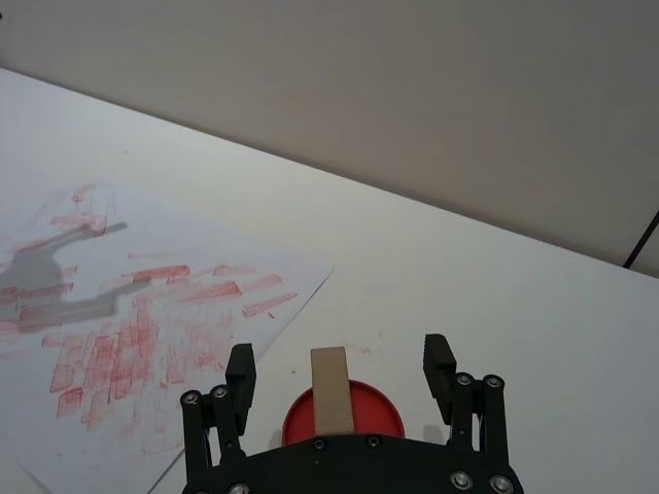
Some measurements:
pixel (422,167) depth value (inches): 15.3
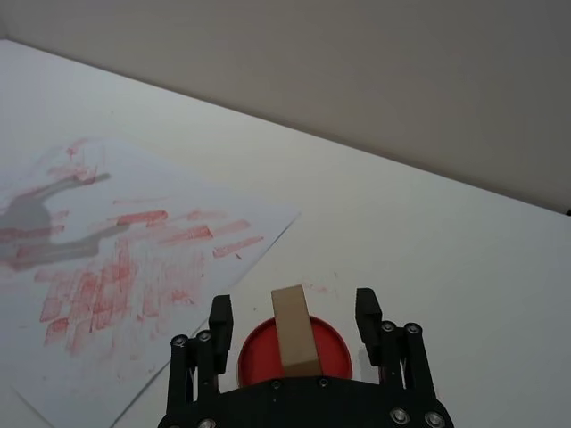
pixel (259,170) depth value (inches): 14.4
